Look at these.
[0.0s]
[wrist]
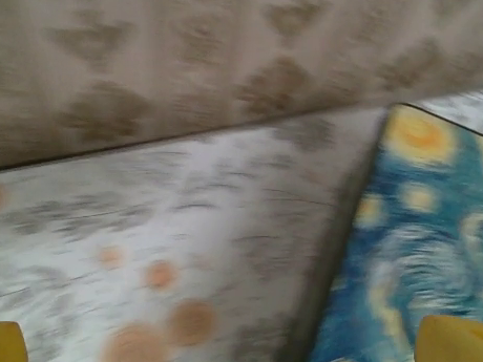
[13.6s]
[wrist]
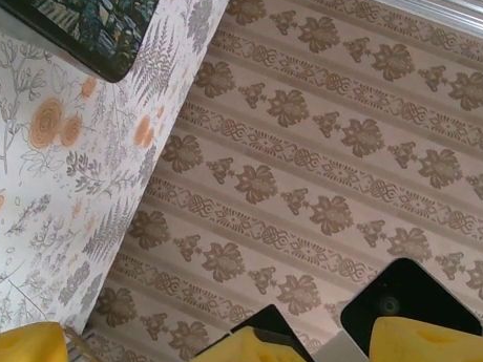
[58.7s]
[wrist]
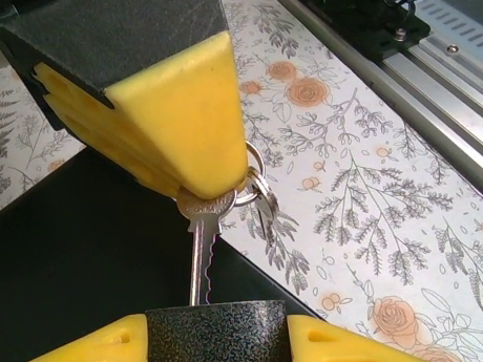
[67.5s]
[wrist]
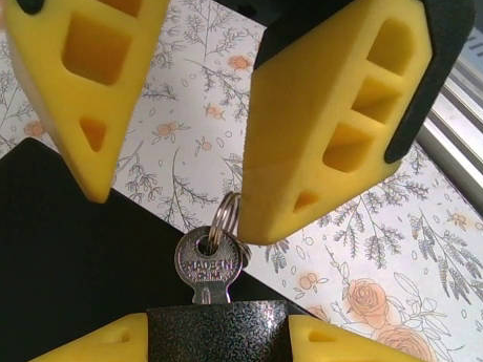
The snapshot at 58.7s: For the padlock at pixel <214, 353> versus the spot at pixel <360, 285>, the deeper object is the spot at pixel <360, 285>.
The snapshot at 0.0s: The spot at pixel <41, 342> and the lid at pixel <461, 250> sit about 9.9 in from each other.
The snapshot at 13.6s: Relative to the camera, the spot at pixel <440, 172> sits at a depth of 27.5 in.
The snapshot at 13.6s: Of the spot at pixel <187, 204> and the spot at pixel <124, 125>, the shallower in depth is the spot at pixel <124, 125>.
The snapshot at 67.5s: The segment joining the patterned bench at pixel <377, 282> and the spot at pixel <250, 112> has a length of 8.3 in.
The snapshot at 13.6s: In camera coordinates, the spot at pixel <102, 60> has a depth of 6.0 in.
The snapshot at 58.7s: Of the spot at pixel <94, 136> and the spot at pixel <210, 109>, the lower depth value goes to the spot at pixel <210, 109>.
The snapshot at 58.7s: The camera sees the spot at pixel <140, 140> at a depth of 4.1 in.
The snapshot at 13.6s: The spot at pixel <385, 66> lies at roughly 28.3 in from the camera.
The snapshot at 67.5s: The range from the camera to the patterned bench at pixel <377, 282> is 11.4 in.
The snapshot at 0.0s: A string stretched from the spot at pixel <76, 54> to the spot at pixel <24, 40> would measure 1.3 in.
